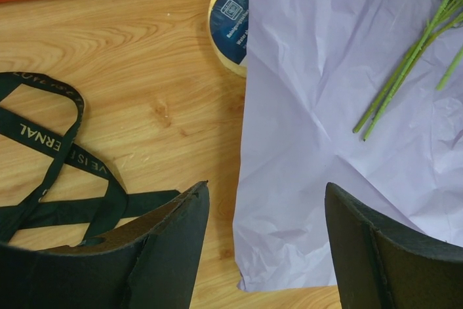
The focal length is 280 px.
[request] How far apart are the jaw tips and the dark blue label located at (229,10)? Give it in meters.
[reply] Looks like 0.227 m.
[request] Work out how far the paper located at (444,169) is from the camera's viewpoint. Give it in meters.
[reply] About 0.369 m.
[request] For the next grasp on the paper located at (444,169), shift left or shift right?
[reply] right
